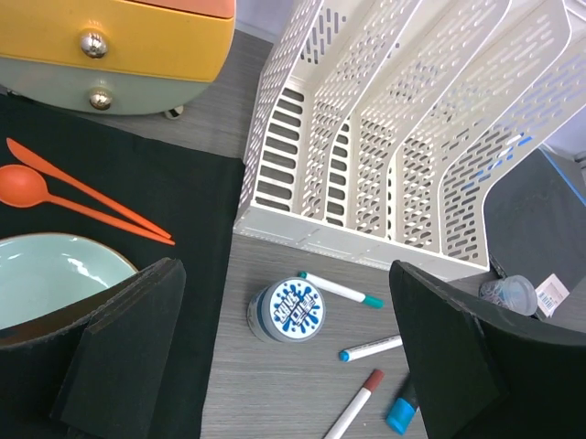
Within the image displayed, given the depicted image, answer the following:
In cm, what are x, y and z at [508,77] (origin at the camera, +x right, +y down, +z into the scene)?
(25.3, -17.0, 41.8)

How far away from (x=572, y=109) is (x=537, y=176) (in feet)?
1.095

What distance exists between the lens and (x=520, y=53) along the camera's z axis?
40.0 cm

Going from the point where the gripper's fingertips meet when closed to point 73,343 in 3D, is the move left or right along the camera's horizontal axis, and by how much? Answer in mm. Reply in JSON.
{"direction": "left", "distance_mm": 42}

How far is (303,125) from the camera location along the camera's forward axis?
526mm

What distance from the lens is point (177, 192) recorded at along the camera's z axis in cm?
41.0

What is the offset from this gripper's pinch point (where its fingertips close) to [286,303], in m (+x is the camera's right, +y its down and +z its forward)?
(-0.004, 0.063, 0.207)

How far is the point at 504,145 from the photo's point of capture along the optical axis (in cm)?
48.5

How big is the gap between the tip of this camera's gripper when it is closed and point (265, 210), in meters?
0.222

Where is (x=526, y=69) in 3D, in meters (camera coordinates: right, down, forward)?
(0.256, -0.167, 0.390)

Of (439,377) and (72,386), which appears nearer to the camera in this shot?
(72,386)

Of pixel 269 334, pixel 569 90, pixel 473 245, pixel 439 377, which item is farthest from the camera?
pixel 473 245

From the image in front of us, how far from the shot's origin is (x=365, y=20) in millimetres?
412

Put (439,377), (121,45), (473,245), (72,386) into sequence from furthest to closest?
(473,245), (121,45), (439,377), (72,386)

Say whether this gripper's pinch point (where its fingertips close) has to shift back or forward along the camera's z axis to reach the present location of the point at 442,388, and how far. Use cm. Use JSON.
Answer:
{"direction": "back", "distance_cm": 5.2}

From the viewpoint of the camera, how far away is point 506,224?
61.5 cm

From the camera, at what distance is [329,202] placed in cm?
50.2

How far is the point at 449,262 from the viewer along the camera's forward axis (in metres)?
0.451

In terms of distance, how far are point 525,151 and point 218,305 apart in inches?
16.59

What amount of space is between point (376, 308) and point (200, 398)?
0.806 feet

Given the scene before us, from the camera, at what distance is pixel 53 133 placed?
37.9cm

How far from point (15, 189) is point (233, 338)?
0.263m

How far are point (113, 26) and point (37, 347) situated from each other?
30.6 centimetres

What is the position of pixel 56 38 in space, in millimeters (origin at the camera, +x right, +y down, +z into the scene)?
(-191, -147, 286)

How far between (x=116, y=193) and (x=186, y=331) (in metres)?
0.165

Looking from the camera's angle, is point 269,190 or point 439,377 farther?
point 269,190

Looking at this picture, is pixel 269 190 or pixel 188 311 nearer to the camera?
pixel 188 311
